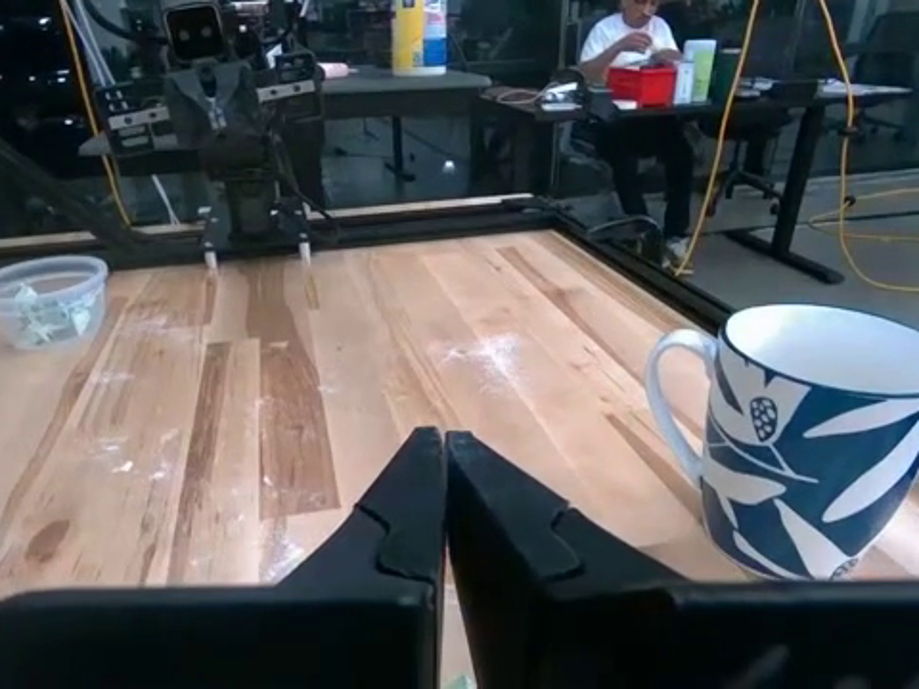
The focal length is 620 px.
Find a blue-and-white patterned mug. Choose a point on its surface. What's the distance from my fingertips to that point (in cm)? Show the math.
Where the fingertips would meet: at (450, 453), depth ≈ 10.9 cm
Blue-and-white patterned mug: at (805, 513), depth ≈ 25.3 cm
Ahead = object depth − fingertip depth = 25.3 − 10.9 = 14.4 cm
Right of the fingertips ≈ 16.0 cm
Down from the fingertips ≈ 5.0 cm
Straight-line distance = √(ahead² + right² + down²) = √(14.4² + 16.0² + 5.0²) = 22.1 cm
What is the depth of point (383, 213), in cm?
80.1
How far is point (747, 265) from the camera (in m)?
2.99
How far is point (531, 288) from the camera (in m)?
0.61
